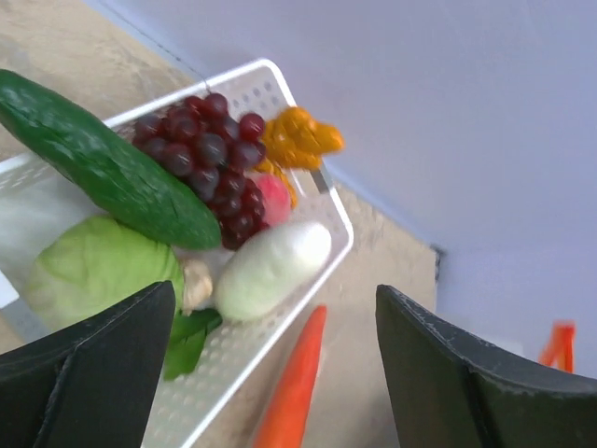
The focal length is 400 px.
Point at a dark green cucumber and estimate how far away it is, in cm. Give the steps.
Location: (124, 181)
Edge pixels: (79, 187), (118, 136)
Apparent span = √((118 − 79)² + (187 − 136)²) = 64 px
Real span ≈ 3.5 cm
Depth = focal length × real span / apparent span = 400 × 3.5 / 64 = 21.9 cm
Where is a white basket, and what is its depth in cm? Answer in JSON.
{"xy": [4, 210], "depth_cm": 27.7}
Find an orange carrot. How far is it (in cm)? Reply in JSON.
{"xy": [286, 408], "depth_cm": 39.5}
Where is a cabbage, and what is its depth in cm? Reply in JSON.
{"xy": [103, 261], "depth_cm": 24.3}
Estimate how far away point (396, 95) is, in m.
0.424
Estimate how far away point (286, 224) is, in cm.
31.9
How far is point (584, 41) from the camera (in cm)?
33.2
